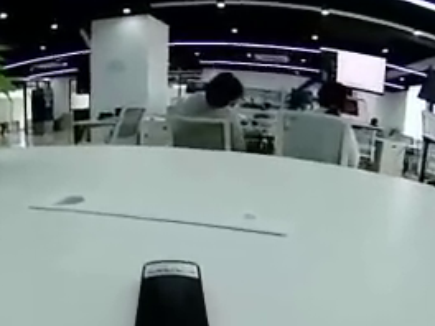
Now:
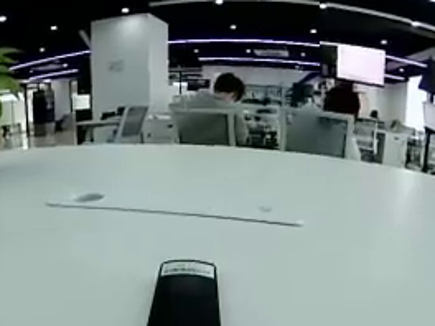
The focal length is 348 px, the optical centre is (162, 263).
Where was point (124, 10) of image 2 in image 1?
[125, 11]
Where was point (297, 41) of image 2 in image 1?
[298, 47]
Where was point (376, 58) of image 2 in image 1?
[376, 66]
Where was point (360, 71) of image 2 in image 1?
[359, 79]
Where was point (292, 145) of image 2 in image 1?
[289, 151]
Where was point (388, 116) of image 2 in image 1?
[386, 124]
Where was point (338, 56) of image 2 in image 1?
[338, 63]
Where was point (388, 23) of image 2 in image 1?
[389, 32]
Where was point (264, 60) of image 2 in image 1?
[264, 64]
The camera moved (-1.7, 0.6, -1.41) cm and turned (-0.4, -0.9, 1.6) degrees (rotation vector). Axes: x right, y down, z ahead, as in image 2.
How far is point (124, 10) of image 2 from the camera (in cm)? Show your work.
Match in image 1: (125, 11)
Lens distortion: too large to triangulate
Depth by eye ≈ 469.2 cm
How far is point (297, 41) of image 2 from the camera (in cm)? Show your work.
Match in image 1: (298, 47)
Lens distortion: too large to triangulate
Depth by eye ≈ 513.3 cm
